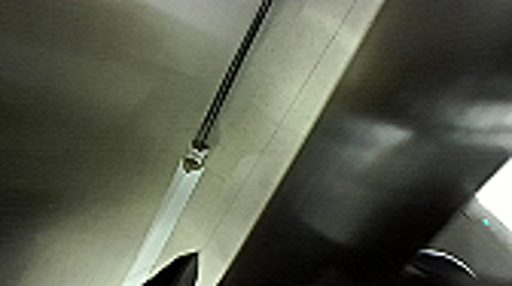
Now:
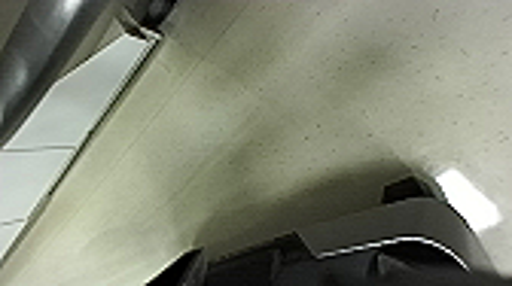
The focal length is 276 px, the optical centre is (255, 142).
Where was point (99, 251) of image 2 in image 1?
out of view
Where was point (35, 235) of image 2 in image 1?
out of view
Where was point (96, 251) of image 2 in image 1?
out of view
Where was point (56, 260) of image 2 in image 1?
out of view
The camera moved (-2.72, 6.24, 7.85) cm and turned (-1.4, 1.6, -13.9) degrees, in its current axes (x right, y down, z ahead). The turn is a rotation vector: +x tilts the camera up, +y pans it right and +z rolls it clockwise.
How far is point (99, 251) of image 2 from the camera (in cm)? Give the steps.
In image 1: out of view, so can't triangulate
Depth ≈ 103.3 cm
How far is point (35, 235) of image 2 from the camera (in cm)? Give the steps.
In image 1: out of view, so can't triangulate
Depth ≈ 126.8 cm
